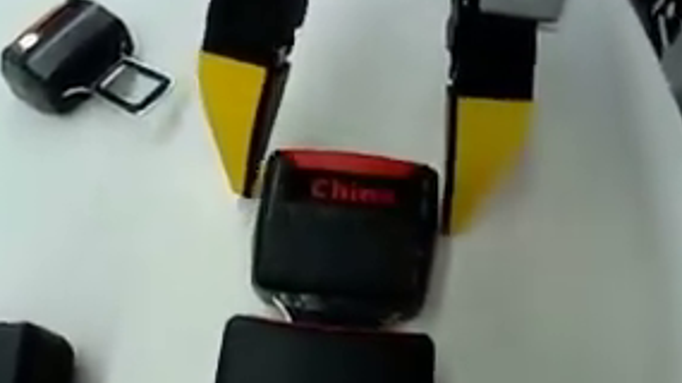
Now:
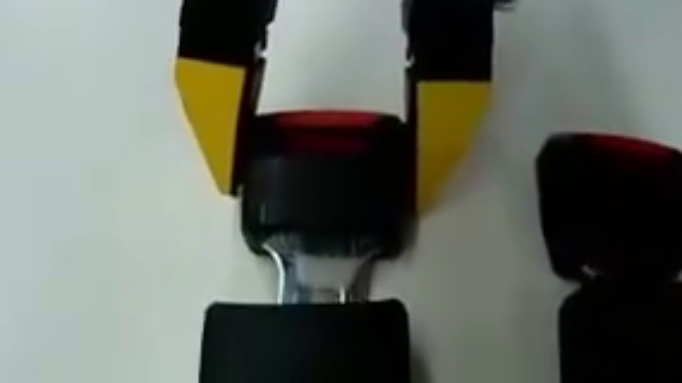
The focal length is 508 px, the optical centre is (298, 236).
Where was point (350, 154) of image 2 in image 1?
moved
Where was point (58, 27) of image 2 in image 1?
out of view
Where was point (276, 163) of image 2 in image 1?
moved
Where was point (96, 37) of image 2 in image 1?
out of view
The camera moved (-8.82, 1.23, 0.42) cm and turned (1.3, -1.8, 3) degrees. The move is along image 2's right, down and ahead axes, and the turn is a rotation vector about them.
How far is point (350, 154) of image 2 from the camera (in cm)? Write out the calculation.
Same point in image 1: it moved, so can't triangulate
Estimated depth ≈ 15.0 cm
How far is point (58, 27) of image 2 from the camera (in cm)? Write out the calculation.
Same point in image 1: out of view, so can't triangulate
Estimated depth ≈ 25.3 cm
